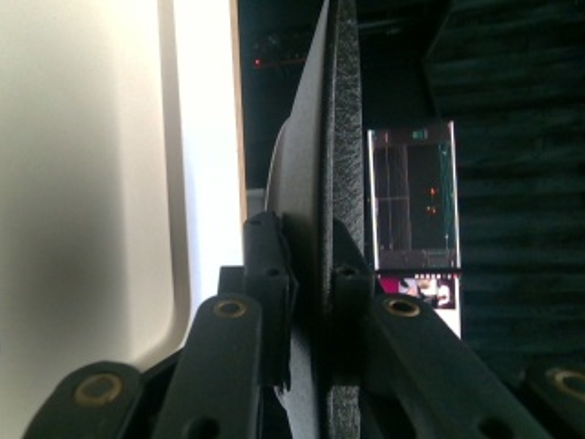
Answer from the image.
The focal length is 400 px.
Q1. If you measured from the camera, how much farther would pixel (454,61) be than pixel (428,227)? A rough figure will do.
A1. 1 ft.

Q2. When you look at this picture and think about how far things are from the camera, which would you say is nearer, pixel (428,41) or the tray located at (33,183)?
A2. The tray located at (33,183).

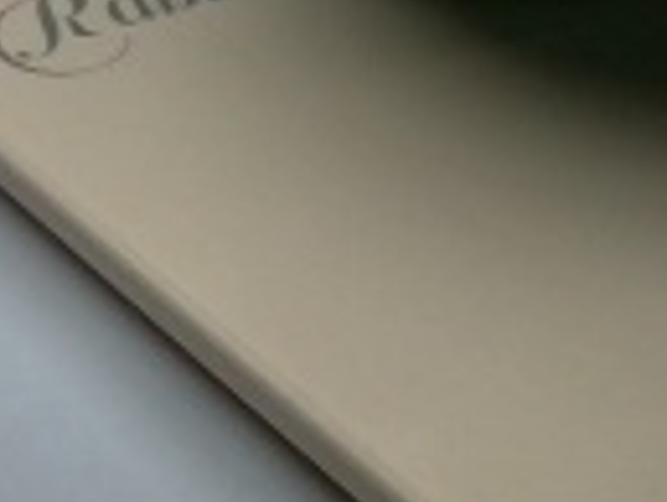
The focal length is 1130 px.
Q3. When you look at this picture and think about how far things are from the camera, which would you say is nearer, pixel (483,390) or pixel (612,245)?
A3. Pixel (483,390).

